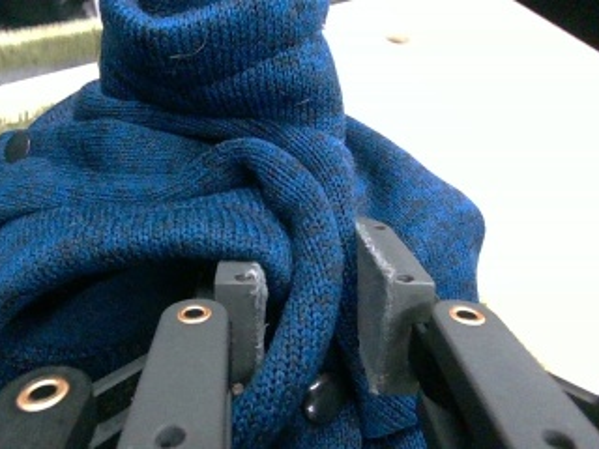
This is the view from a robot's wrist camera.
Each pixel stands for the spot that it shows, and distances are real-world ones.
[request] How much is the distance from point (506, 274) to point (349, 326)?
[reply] It comes to 29.2 cm.
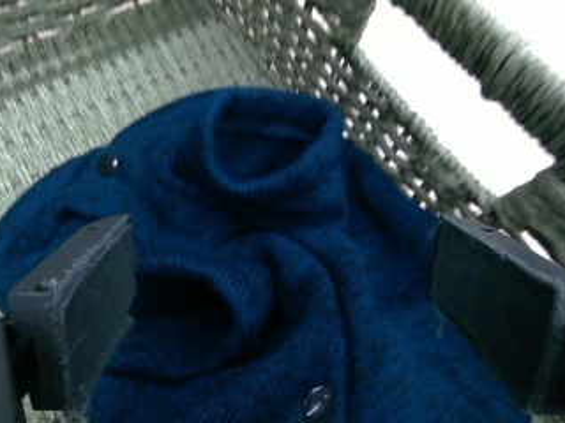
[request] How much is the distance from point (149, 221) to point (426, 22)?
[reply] It comes to 12.0 cm.
